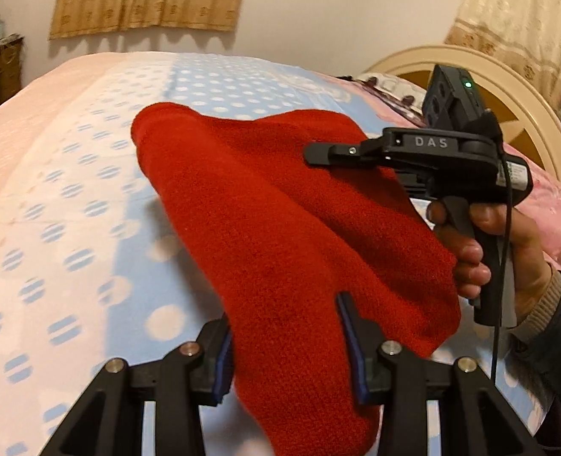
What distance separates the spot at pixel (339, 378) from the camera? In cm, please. 7.8
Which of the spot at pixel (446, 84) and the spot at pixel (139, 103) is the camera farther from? spot at pixel (139, 103)
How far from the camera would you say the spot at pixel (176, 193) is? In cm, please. 13.3
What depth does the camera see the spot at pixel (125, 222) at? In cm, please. 24.9
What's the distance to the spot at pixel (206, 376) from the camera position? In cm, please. 6.8
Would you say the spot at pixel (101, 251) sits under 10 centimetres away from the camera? nope
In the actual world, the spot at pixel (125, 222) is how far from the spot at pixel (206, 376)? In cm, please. 24.0
